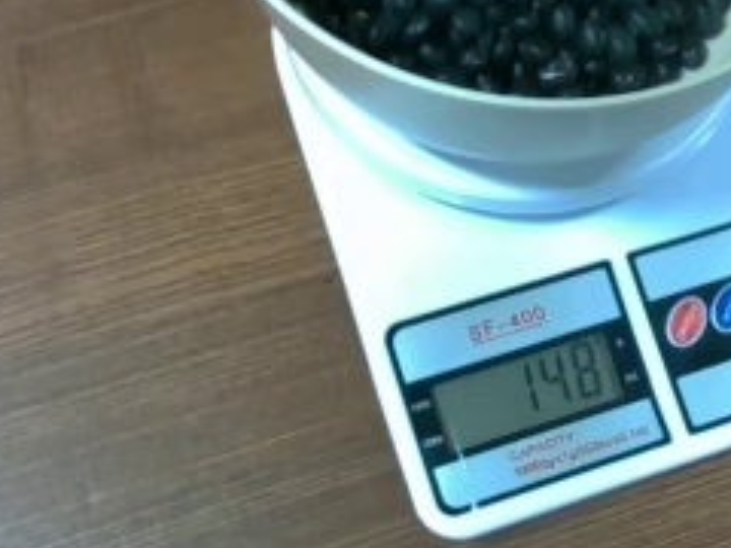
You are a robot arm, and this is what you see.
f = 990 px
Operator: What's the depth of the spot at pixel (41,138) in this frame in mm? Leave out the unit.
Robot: 335
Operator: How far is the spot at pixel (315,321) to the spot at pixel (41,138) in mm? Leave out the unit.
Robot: 104
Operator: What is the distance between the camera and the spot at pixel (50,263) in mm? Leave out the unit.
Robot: 319
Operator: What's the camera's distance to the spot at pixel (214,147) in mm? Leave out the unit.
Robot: 329
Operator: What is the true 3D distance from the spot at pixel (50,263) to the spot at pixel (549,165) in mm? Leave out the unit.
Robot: 156
